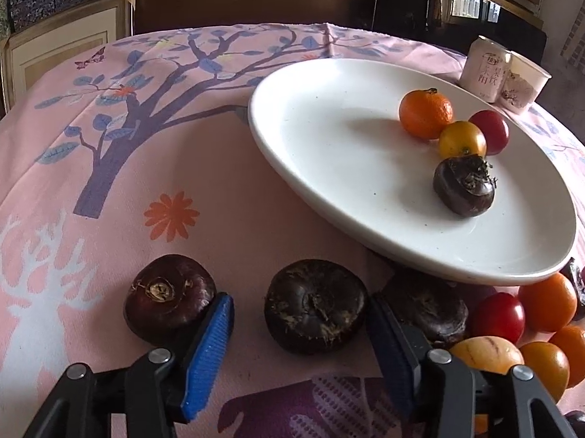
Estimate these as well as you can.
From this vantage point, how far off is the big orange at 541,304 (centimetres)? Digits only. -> 11.5
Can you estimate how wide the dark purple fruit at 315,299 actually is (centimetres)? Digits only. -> 3.8
